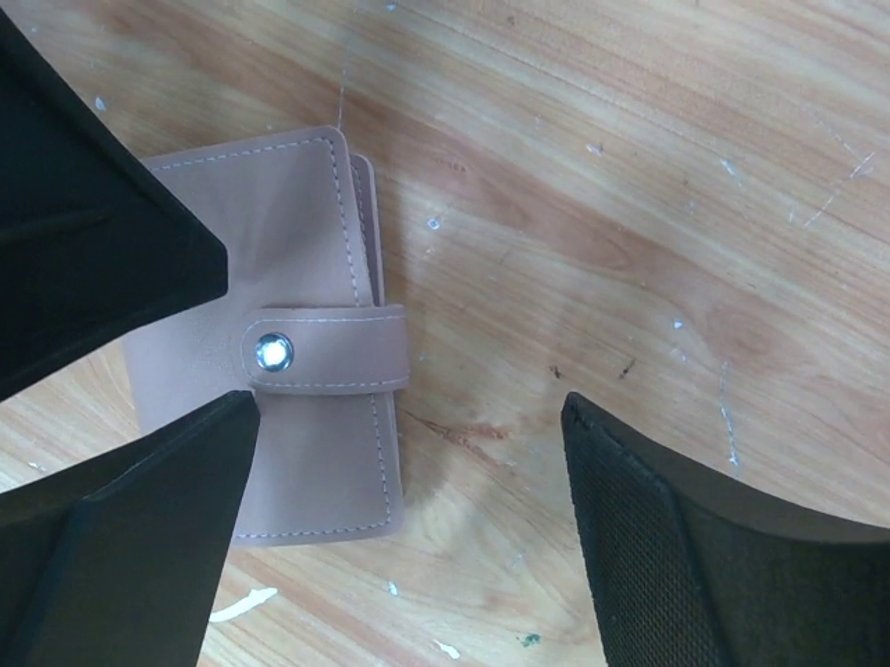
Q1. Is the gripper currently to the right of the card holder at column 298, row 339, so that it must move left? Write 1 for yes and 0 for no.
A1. 1

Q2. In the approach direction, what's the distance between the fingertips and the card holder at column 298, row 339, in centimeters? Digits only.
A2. 1.1

